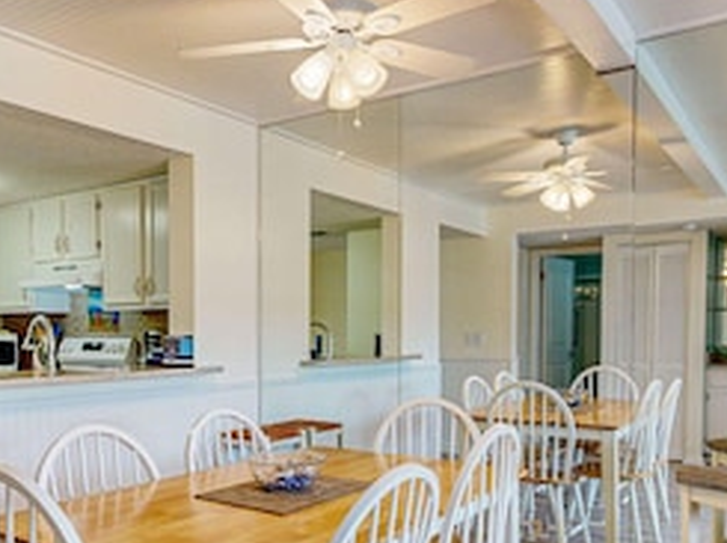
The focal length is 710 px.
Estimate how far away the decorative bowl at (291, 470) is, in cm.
214.1
